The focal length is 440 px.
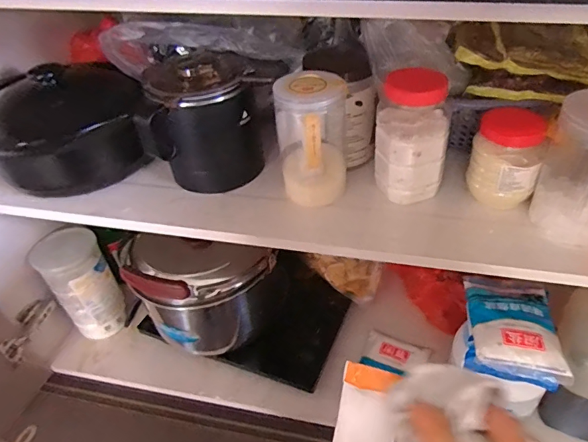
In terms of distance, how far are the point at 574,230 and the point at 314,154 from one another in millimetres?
306

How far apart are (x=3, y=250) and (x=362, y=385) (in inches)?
27.33

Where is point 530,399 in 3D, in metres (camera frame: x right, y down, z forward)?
(0.332, 0.250, 0.589)

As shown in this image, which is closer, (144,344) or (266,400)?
(266,400)

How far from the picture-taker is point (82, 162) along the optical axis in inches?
23.29

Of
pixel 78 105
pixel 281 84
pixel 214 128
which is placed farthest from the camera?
pixel 78 105

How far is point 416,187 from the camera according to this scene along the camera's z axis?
0.55 metres

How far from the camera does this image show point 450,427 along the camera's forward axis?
242 millimetres

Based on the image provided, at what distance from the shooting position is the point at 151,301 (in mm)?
670

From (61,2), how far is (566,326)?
0.74 meters

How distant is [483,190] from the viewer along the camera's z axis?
53.0cm

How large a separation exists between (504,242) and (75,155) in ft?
1.86

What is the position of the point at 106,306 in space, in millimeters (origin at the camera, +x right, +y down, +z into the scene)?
(-340, 156, 833)

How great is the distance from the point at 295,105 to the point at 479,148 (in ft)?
0.73

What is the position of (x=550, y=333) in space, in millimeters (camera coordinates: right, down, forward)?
(334, 147, 544)

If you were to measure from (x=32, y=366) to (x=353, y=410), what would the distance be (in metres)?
0.74

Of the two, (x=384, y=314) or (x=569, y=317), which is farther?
(x=384, y=314)

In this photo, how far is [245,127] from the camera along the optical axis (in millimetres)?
579

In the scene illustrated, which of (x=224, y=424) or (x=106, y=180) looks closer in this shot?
(x=106, y=180)

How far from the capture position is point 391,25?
51.4cm

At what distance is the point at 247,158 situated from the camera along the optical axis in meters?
0.60

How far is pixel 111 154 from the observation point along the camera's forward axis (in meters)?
0.60

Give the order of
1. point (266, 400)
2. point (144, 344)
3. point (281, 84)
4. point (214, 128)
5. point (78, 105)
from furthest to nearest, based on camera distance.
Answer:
1. point (144, 344)
2. point (266, 400)
3. point (78, 105)
4. point (214, 128)
5. point (281, 84)
